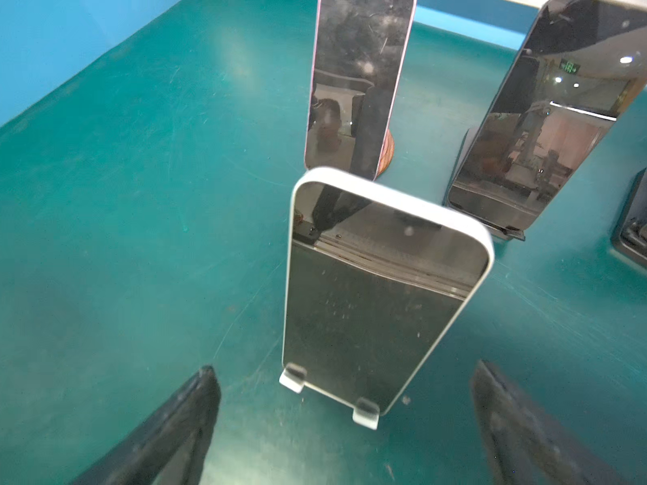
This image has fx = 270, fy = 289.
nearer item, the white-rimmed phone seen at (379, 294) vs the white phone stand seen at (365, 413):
The white-rimmed phone
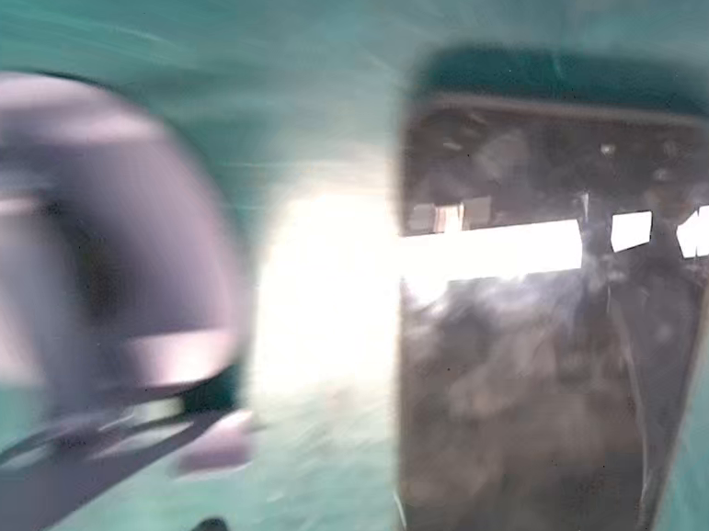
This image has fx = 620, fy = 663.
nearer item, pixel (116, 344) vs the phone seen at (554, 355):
The phone seen at (554, 355)
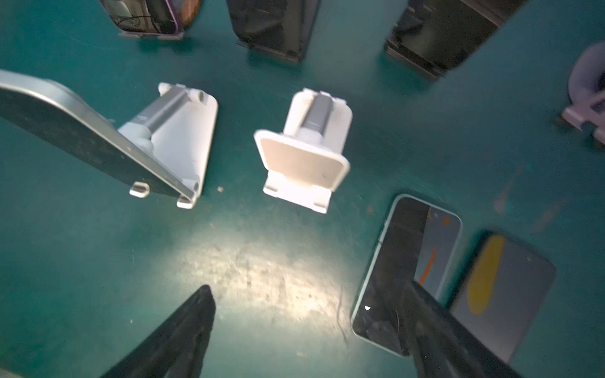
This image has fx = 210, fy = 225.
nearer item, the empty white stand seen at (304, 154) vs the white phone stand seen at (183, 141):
The empty white stand
